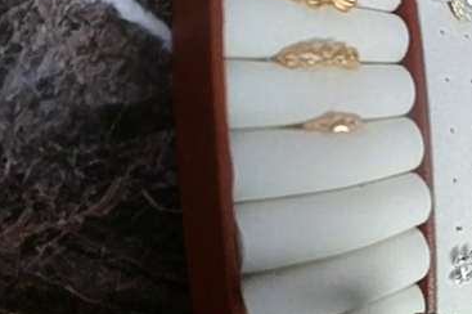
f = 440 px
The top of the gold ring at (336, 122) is 2.3cm above the table.
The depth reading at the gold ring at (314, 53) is 9.7cm.
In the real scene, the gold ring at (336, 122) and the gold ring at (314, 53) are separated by 1.6cm, point to point.
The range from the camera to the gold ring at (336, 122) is 9.8cm.
